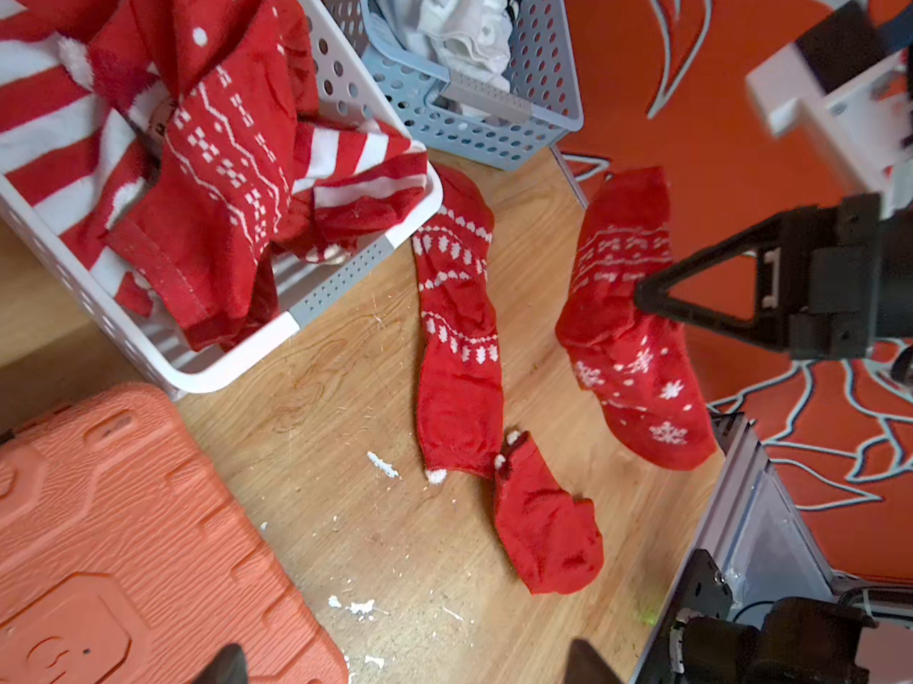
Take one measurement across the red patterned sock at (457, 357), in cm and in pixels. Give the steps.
Physical size ≈ 25.0 cm
Opposite edges: (453, 170), (461, 470)
Apparent size = sqrt((461 - 453)^2 + (470 - 170)^2) = 300 px
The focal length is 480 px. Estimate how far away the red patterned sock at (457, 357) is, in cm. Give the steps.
Depth = focal length * physical size / apparent size = 480 * 25.0 / 300 = 40.0 cm
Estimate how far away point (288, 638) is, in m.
0.235
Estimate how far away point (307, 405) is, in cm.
32.4
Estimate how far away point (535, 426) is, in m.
0.429
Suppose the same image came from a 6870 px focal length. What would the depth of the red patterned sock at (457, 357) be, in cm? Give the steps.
Depth = focal length * physical size / apparent size = 6870 * 25.0 / 300 = 572.5 cm
